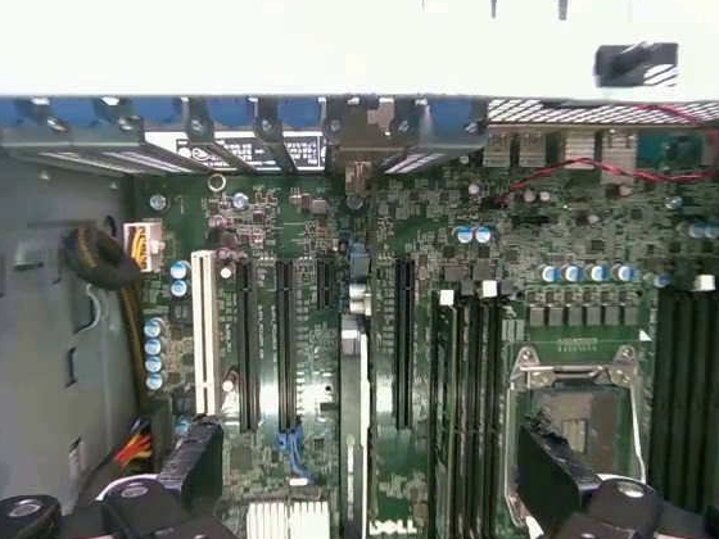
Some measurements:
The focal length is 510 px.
> 10 inches: is the spot at pixel <90, 143> farther than that from the camera? Answer in JSON.
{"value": false}
> For this image, determine the depth of the green board located at <577, 234>. In inches, please. Answer in JSON.
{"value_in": 10.7}
> Which is the far one, the spot at pixel <394, 273> or the spot at pixel <43, 184>? Answer in JSON.
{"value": "spot at pixel <394, 273>"}
> What distance separates the spot at pixel <90, 143> from the green board located at <577, 234> (inches)? Answer in JSON.
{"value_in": 9.1}
> Report the depth value at the spot at pixel <122, 397>. In inches, please. Answer in JSON.
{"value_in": 9.8}
> The spot at pixel <280, 494>: more than 30 inches from the lens or not? Answer in JSON.
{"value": false}
> Give me the range from the camera to the spot at pixel <352, 117>. In inches, please. Answer in JSON.
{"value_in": 5.9}
> How far into the scene is the spot at pixel <276, 91>, counting from the camera (inches)? Answer in JSON.
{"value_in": 4.2}
